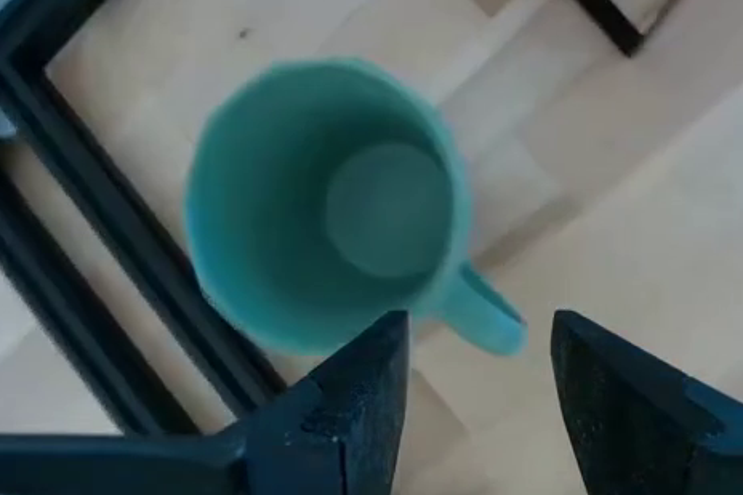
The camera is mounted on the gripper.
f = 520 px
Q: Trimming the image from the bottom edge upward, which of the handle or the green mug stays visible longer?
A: the green mug
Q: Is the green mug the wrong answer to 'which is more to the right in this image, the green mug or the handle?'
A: yes
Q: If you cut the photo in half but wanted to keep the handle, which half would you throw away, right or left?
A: left
